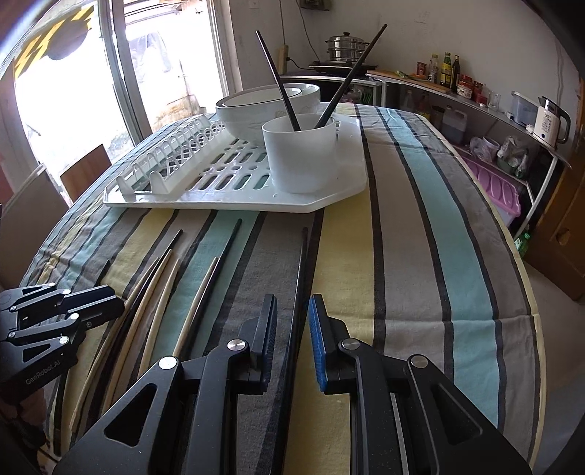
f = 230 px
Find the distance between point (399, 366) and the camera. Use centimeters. 6.8 cm or so.
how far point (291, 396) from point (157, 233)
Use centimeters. It comes to 19.9 cm.
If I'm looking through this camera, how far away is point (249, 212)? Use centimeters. About 21.1 cm.
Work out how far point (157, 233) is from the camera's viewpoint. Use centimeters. Roughly 20.8 cm.
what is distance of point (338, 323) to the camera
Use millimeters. 96 mm from the camera.
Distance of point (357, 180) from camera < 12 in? Yes
